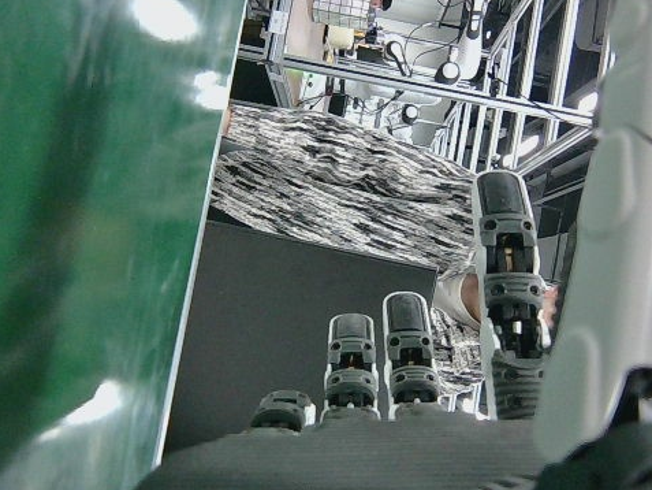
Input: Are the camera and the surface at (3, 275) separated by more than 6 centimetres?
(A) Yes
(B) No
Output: A
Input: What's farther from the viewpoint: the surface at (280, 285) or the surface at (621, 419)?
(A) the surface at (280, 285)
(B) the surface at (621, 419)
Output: A
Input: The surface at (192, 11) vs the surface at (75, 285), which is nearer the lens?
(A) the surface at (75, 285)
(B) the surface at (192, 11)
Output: A
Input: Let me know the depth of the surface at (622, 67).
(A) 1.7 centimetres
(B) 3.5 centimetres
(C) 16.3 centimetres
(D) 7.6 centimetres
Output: D
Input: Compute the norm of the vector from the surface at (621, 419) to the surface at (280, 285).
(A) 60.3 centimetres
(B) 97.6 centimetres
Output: A
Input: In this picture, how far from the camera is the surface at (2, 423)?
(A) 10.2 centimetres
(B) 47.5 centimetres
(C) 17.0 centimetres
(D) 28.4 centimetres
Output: A
